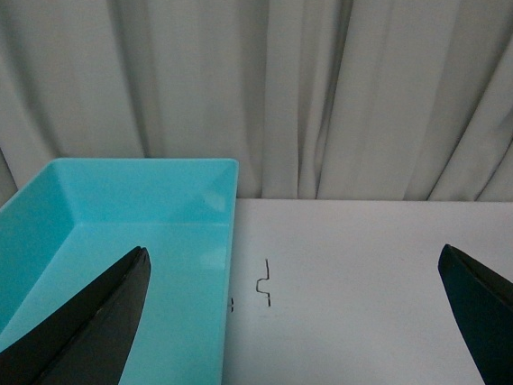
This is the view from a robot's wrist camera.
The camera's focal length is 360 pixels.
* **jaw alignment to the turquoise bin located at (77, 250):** Left by 241 millimetres, then down by 247 millimetres.
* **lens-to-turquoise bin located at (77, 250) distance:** 462 millimetres.
